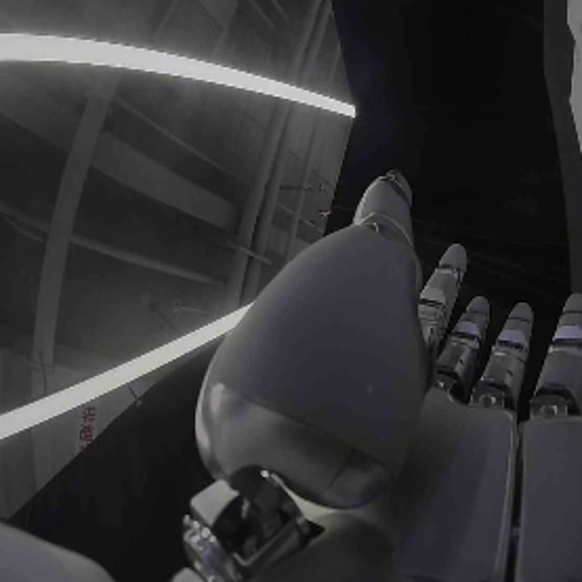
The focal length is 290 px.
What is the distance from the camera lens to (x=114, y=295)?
2.330 metres

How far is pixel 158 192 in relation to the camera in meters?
1.898

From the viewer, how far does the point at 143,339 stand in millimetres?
2607

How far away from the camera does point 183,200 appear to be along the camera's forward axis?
2024 mm

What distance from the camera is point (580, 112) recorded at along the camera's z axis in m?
0.194

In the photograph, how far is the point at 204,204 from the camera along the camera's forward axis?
6.993 ft

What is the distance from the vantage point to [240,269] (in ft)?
7.295

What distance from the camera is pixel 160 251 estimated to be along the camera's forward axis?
7.742 ft
